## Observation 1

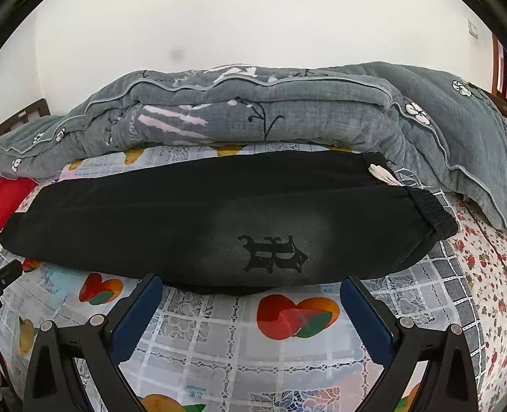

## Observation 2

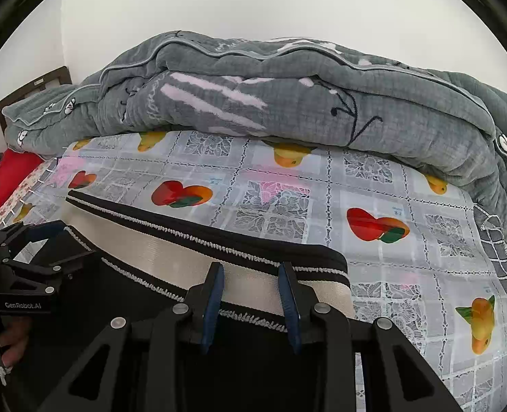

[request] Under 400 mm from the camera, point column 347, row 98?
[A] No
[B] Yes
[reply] B
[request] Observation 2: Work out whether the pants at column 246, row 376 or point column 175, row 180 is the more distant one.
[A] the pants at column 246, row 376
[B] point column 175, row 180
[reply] B
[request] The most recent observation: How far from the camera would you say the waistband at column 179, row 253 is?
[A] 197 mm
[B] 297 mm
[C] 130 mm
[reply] C
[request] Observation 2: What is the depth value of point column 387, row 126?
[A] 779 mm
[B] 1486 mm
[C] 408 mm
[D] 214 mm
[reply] D
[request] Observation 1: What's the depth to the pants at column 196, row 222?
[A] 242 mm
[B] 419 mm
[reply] A
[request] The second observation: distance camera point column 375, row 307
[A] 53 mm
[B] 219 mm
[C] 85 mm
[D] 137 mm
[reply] D
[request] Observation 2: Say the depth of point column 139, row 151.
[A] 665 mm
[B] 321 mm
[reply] B
